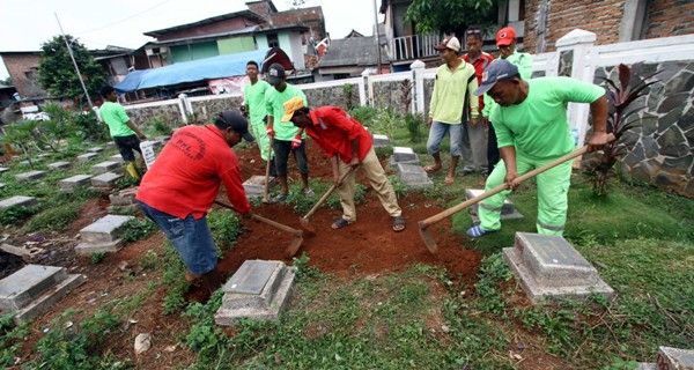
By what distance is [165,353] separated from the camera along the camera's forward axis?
2477 millimetres

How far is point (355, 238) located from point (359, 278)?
2.51 feet

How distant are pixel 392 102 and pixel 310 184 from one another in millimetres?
6219

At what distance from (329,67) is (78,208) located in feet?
56.3

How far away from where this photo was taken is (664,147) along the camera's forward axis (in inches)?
154

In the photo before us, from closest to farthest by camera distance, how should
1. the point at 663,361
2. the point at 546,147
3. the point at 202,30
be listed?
the point at 663,361 → the point at 546,147 → the point at 202,30

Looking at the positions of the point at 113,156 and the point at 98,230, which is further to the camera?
the point at 113,156

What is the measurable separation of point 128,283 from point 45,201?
4548 millimetres

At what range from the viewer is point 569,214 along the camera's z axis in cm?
346

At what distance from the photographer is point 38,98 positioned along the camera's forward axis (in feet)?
70.6

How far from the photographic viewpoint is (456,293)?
2.71 m

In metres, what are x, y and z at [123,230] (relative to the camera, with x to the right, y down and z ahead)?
(-2.91, 0.59, 4.33)

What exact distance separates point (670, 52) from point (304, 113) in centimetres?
408

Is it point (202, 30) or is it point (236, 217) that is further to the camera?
point (202, 30)

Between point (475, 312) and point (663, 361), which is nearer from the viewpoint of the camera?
point (663, 361)

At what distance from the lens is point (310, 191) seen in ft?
16.4

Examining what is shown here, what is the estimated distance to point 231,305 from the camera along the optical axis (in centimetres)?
249

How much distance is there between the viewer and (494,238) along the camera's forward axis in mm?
3256

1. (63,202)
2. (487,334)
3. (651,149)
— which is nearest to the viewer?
(487,334)

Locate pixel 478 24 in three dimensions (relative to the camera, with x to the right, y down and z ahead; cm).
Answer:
(531, -648, 1349)

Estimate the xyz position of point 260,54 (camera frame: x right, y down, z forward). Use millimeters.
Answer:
(-5009, -7564, 19375)

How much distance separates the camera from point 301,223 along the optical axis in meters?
3.91

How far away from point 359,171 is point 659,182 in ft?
12.9
